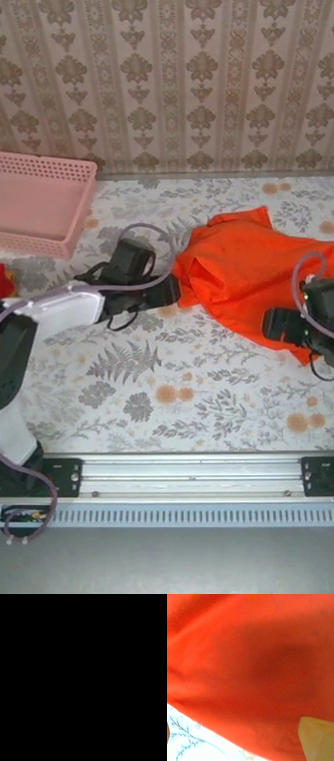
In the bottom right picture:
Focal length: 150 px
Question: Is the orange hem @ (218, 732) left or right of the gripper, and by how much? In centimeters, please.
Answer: left: 1.5

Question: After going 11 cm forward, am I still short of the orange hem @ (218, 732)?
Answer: Nope

